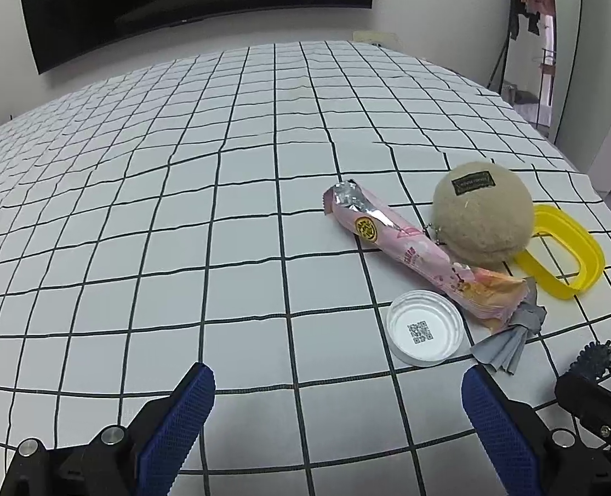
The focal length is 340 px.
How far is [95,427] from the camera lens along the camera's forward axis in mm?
131

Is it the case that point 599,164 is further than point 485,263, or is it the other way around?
point 599,164

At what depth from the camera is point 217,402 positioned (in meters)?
0.143

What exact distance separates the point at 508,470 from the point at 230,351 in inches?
5.28

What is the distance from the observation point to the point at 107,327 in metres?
0.171

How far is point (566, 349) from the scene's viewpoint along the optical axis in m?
0.147

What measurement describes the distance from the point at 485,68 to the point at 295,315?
5.373 ft

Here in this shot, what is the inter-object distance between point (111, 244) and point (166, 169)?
87mm

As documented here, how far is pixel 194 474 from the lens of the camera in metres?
0.119

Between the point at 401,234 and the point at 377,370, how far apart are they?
2.84 inches

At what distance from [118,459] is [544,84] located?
177.7 cm

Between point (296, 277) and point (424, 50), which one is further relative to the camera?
point (424, 50)

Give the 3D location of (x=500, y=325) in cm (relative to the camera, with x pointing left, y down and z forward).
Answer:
(-10.1, 3.9, 15.1)

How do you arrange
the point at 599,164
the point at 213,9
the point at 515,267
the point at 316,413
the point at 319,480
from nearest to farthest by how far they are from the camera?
the point at 319,480 < the point at 316,413 < the point at 515,267 < the point at 213,9 < the point at 599,164

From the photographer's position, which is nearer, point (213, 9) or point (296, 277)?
point (296, 277)

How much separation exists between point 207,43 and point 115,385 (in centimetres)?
136.3

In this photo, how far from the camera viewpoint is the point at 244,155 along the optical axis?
27.4 centimetres

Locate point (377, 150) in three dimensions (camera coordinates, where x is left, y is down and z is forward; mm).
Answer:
(-59, -83, 271)

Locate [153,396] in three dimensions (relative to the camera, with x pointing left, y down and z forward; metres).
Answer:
(0.078, 0.072, 0.144)

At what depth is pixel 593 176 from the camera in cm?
123.5

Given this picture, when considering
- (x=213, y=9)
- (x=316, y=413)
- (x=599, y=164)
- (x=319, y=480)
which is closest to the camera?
(x=319, y=480)

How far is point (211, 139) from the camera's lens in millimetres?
299

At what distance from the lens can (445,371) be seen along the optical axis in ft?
0.484
